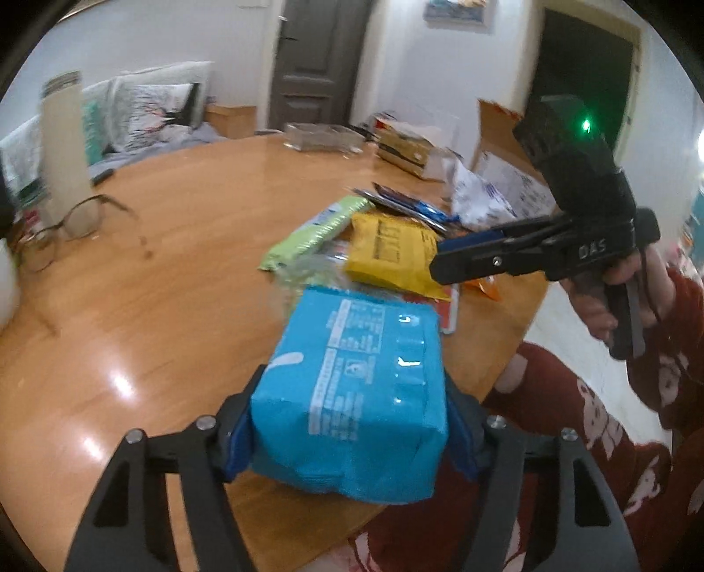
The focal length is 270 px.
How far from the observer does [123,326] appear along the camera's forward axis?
0.13m

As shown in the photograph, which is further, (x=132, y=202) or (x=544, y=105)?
(x=132, y=202)

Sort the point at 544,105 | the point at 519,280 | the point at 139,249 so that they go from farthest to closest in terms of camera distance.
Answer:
the point at 519,280
the point at 139,249
the point at 544,105

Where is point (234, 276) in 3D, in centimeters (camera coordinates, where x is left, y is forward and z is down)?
(8.7, 18.8, -1.6)

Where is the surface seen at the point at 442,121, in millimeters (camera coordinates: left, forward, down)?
(-701, 1667, -1356)

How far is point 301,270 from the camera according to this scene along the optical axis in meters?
0.16

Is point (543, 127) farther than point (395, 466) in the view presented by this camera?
Yes

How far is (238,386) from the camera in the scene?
0.417 ft

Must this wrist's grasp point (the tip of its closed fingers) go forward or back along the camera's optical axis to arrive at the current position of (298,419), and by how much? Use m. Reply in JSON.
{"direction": "back", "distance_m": 0.051}

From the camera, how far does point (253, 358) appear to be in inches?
5.59

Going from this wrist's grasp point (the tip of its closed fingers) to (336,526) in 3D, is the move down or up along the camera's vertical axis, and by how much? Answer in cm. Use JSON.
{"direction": "down", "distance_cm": 6.4}

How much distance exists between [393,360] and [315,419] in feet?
0.12

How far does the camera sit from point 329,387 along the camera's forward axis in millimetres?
87

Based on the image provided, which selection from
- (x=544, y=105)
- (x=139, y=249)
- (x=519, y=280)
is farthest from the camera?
(x=519, y=280)

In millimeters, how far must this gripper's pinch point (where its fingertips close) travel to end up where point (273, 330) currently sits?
57

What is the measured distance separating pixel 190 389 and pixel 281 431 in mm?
73

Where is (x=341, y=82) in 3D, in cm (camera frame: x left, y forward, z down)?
(8.5, 183.4, -190.8)

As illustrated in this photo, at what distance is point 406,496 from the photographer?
0.255 ft

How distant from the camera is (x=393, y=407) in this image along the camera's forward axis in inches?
3.26

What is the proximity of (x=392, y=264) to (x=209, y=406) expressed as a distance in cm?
14.1

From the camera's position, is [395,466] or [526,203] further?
[526,203]

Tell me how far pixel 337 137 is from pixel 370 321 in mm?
503

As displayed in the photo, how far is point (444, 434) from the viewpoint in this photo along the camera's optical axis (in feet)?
0.26

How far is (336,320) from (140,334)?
0.13 m

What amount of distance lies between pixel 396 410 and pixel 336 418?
0.02m

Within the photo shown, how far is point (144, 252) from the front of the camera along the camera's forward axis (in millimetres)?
192

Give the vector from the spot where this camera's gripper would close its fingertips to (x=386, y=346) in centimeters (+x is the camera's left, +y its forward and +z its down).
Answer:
(-1.4, -2.5, -1.6)
